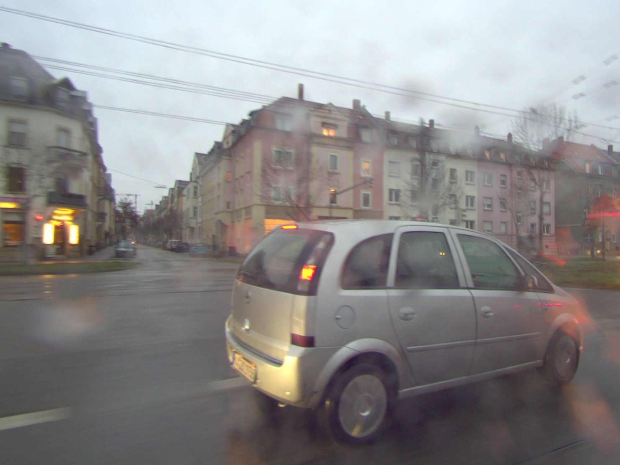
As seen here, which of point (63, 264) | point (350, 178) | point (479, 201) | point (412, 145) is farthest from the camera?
point (479, 201)

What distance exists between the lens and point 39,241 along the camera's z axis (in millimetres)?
33718

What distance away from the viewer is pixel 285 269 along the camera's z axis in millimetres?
2740

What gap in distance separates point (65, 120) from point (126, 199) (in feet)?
93.9

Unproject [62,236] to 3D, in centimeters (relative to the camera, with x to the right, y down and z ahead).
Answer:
(-2071, 29, 3575)

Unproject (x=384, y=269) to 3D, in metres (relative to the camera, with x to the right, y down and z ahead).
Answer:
(0.57, 0.27, 3.10)

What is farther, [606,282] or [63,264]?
[63,264]

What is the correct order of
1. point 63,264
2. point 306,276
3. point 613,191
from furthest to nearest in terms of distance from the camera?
point 63,264 > point 613,191 > point 306,276

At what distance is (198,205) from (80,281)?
6249 centimetres

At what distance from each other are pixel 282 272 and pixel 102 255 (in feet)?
106

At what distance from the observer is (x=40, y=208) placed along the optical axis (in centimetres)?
3382

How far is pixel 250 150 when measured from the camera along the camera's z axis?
138 feet

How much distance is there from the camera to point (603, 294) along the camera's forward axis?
10321 millimetres

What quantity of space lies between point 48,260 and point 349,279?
29773 millimetres

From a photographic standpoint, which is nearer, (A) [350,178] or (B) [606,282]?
(B) [606,282]

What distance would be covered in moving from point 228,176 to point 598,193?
132 ft

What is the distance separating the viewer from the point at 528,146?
28.0 meters

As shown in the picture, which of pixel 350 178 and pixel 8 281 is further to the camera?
pixel 350 178

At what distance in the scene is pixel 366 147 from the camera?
45923 mm

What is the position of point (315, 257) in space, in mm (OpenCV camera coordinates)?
(39, 164, 2849)

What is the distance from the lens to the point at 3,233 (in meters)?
33.3

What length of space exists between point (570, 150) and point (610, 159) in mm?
13602

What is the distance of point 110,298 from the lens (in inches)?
344
